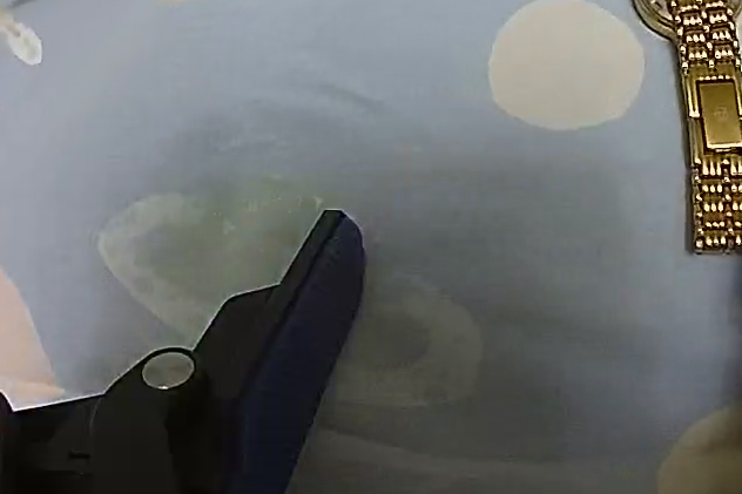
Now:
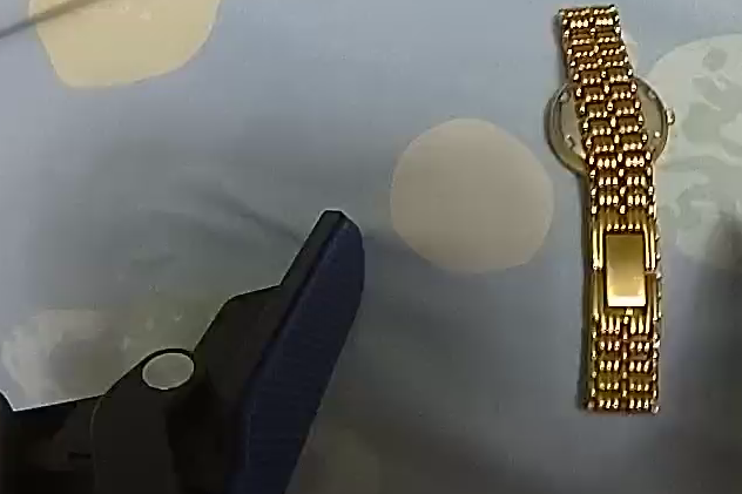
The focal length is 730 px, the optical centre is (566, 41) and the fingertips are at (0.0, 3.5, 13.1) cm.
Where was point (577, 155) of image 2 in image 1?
[664, 18]
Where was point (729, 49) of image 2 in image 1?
out of view
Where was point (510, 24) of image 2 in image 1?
out of view
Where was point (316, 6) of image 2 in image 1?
out of view
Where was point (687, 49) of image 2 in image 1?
out of view
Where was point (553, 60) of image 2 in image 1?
out of view
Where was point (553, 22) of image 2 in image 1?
out of view
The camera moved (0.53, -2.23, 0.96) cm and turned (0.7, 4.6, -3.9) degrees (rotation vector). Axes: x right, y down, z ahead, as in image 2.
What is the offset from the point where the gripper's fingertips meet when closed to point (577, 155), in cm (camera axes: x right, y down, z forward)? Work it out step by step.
Match in image 1: (664, 18)
Lens distortion: small
Without the rotation = (664, 18) rotated by (-0.7, -4.6, 3.9) degrees = (606, 32)
Disparity in y = 32 - 155 = -123 px
Pixels from centre = 32 - 41 = -9 px
Depth = (focal length * move down - pixels from centre * move ahead) / disparity = (730 * (-2.23) - (-9) * 0.96) / (-123) = (-1627.9 - (-8.64)) / (-123) = -1619.26 / (-123) = 13.2 cm
Right of the camera = (x - centre x) * depth / focal length = (577 - 566) * 13.2 / 730 = 0.2 cm
Down from the camera = (y - centre y) * depth / focal length = (155 - 41) * 13.2 / 730 = 2.1 cm
Offset = (right, down, depth) - fingertips = (0.2, 2.1, 13.2) - (0.0, 3.5, 13.1) = (0.2, -1.4, 0.1) cm
Would the fingertips close on that exact spot? maybe
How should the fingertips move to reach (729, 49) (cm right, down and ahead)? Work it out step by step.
Match in image 1: out of view, so can't triangulate
Depth by eye ~ 14.7 cm
Right of the camera = (x - centre x) * depth / focal length = (729 - 566) * 14.7 / 730 = 3.3 cm
Down from the camera = (y - centre y) * depth / focal length = (49 - 41) * 14.7 / 730 = 0.2 cm
Offset = (right, down, depth) - fingertips = (3.3, 0.2, 14.7) - (0.0, 3.5, 13.1) = (3.3, -3.3, 1.6) cm
Would the fingertips close on that exact spot? no
